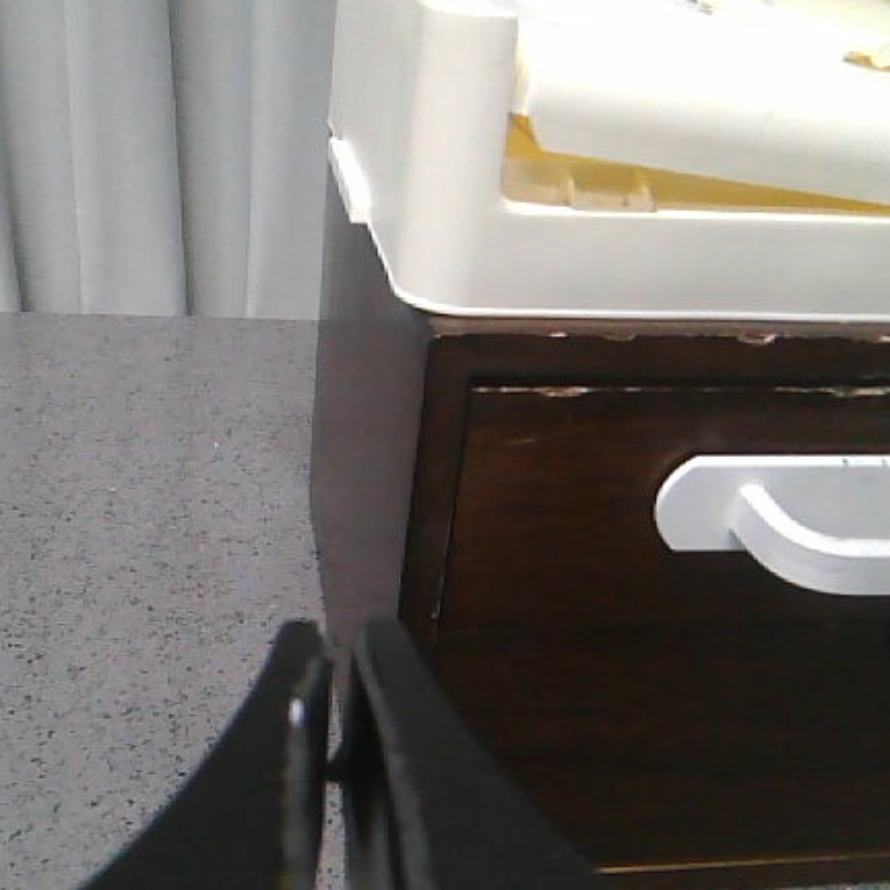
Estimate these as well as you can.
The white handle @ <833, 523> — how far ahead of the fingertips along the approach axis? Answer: 15.2 cm
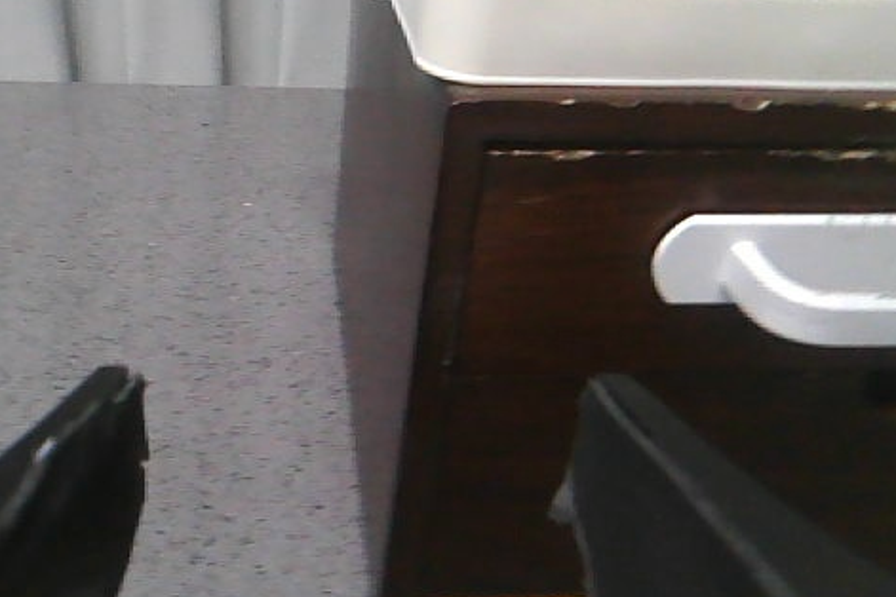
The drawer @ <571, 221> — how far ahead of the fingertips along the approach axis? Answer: 15.0 cm
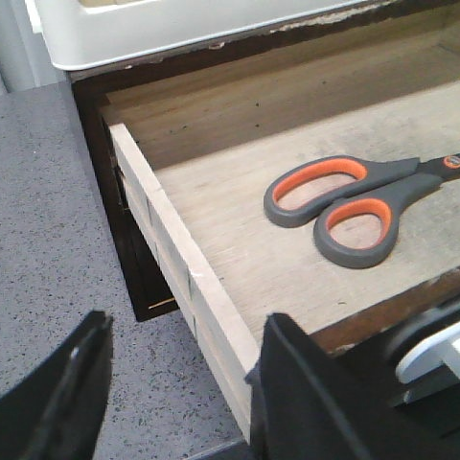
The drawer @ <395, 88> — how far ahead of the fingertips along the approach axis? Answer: 28.4 cm
